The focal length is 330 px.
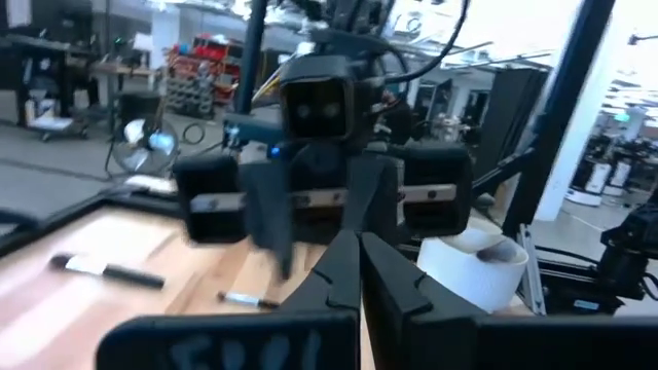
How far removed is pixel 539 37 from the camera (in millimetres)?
3594

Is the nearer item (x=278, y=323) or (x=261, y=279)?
(x=278, y=323)

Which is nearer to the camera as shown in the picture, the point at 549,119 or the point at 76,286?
the point at 76,286

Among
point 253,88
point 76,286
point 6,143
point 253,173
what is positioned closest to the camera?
point 253,173

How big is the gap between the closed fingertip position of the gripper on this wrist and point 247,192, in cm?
10.0

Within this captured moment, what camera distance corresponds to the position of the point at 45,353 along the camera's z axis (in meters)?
0.289

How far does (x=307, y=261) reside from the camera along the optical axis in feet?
1.728

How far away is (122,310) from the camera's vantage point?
0.352 metres

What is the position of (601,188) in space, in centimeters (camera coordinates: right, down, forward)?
(367.7, 0.8, 448.1)

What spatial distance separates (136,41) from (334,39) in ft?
16.145

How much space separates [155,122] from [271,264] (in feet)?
9.813

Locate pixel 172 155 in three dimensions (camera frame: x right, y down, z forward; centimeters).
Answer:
(-140.6, -28.4, 291.6)

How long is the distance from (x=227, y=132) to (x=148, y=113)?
2.998m

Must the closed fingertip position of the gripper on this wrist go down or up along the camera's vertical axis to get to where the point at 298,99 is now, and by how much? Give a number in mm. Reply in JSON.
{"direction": "up", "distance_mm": 72}

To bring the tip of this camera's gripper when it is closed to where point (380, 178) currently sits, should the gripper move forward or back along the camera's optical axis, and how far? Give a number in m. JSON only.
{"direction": "forward", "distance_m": 0.071}

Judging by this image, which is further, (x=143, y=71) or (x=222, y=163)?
(x=143, y=71)

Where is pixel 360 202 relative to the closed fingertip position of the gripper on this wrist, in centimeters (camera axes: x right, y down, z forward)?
(0.4, -1.2, 5.8)

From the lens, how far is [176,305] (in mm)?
376

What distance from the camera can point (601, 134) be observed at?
432.2 cm

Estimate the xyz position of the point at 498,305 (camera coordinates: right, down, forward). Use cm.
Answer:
(23.4, 16.6, 46.6)

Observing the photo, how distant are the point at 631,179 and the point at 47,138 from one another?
695.7cm

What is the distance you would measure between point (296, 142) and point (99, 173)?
3.225 meters

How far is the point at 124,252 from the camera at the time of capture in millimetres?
453

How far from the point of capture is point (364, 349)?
1.204 feet

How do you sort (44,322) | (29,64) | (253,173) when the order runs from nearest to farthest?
(253,173)
(44,322)
(29,64)

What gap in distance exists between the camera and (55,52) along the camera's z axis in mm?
3317

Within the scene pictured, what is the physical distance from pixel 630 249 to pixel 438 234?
24.76 inches
